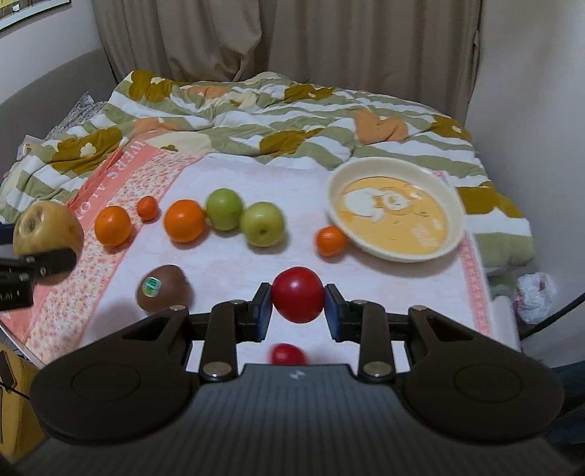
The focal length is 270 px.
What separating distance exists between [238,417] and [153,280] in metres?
0.25

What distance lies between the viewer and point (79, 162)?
0.79 metres

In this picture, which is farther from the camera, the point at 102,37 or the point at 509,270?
the point at 102,37

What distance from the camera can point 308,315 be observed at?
0.444 ft

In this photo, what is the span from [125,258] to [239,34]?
1.25m

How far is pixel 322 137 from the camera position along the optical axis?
31.60 inches

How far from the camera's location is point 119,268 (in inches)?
12.04

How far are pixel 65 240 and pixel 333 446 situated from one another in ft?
0.72

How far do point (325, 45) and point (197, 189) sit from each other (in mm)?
1217

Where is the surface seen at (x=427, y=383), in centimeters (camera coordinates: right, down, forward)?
(2.9, 3.5, 4.8)

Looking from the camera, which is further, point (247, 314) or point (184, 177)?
point (184, 177)

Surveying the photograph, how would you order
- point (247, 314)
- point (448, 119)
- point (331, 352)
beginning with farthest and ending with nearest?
point (448, 119) > point (331, 352) > point (247, 314)

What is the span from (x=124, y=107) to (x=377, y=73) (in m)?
1.26

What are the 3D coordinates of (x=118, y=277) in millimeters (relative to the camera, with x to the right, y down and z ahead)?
(-230, 68, 297)

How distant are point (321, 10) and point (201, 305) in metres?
1.41

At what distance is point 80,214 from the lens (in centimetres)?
37.2

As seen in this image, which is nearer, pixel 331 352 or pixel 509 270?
pixel 331 352

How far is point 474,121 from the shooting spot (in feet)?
3.47

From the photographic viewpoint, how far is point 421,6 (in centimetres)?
90.4

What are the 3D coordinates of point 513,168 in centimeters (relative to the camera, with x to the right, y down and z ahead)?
(82.0, -21.4, 76.7)

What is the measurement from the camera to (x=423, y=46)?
1.08 metres

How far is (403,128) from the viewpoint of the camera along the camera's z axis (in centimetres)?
89.7

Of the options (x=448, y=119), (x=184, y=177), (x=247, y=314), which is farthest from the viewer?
(x=448, y=119)
